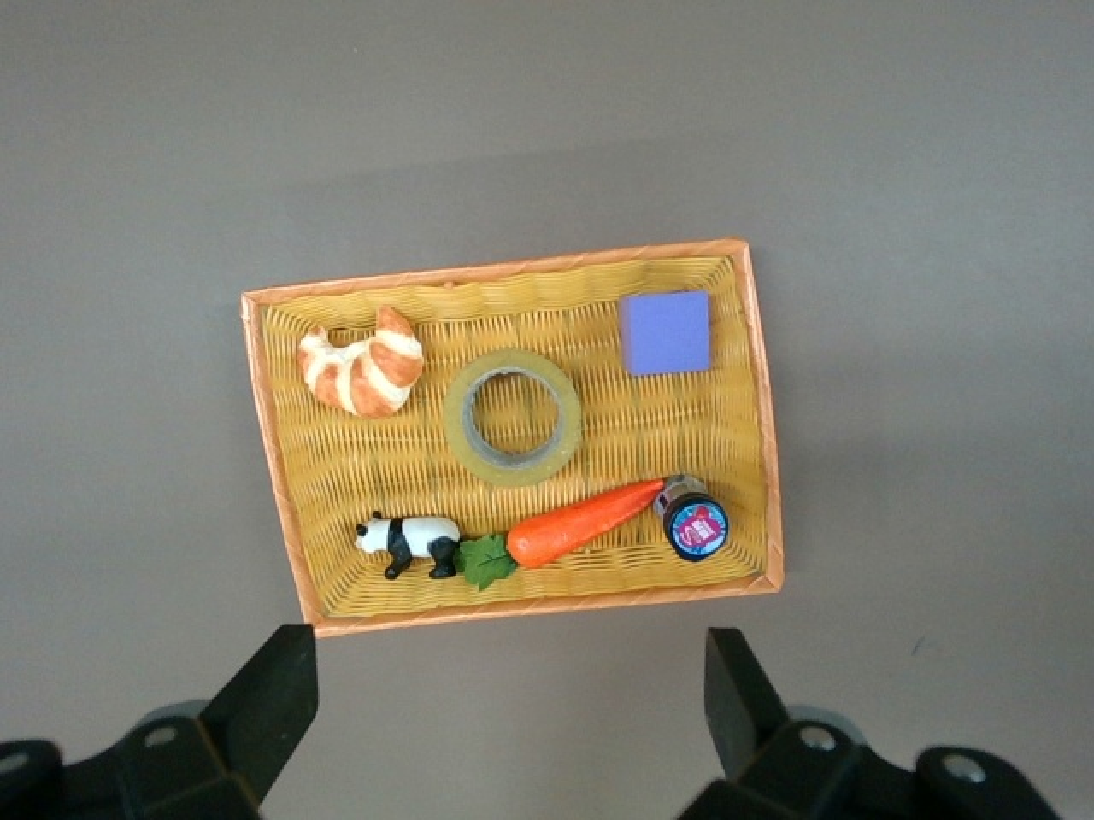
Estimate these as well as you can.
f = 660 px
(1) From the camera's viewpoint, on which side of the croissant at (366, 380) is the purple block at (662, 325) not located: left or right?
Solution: left
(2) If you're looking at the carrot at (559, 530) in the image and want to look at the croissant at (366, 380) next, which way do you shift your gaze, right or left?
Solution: left
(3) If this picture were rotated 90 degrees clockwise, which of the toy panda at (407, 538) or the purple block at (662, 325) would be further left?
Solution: the toy panda
